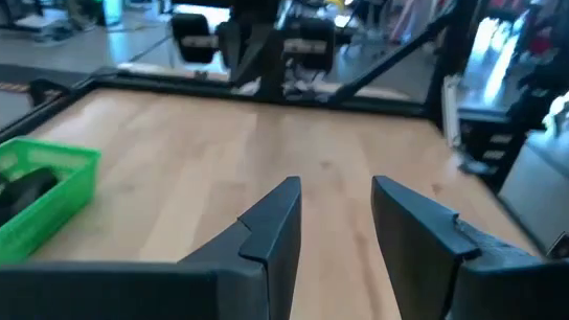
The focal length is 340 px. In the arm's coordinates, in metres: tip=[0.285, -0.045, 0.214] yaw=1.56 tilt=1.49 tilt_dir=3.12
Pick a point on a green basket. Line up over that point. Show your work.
Green basket: pixel (45, 207)
Spot straight below the gripper: below the image
Offset right in the image ≈ -0.253 m
Offset up in the image ≈ 0.189 m
Image right, in the arm's axes = (cos(yaw), sin(yaw)) = (cos(1.56), sin(1.56)) = (0.011, 1.000)
Image up, in the arm's axes = (-sin(yaw), cos(yaw)) = (-1.000, 0.011)
Move = offset right × image right + offset up × image up = -0.253 × (0.011, 1.000) + 0.189 × (-1.000, 0.011) = (-0.192, -0.251) m
Goal = tip + move = (0.285, -0.045) + (-0.192, -0.251) = (0.093, -0.296) m
Distance to move = √((-0.192)² + (-0.251)²) = 0.316 m
Lined up before moving (within 0.02 m)? 0.316 ≥ 0.02, so no
